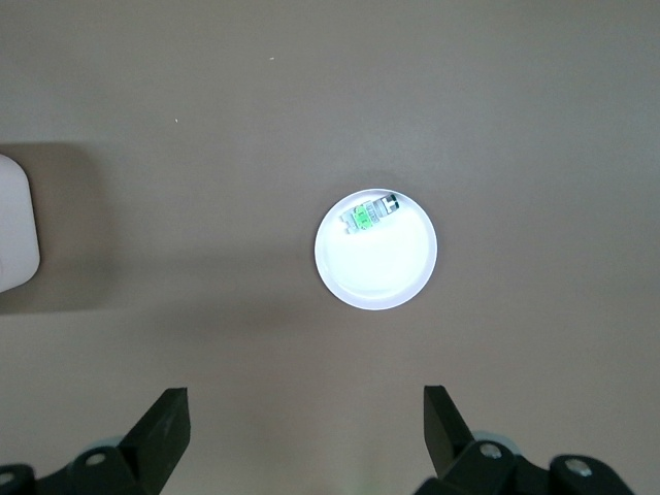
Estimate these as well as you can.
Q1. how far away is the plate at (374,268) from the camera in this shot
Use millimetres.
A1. Its depth is about 618 millimetres.

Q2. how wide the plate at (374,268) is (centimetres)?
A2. It measures about 18.5 centimetres.

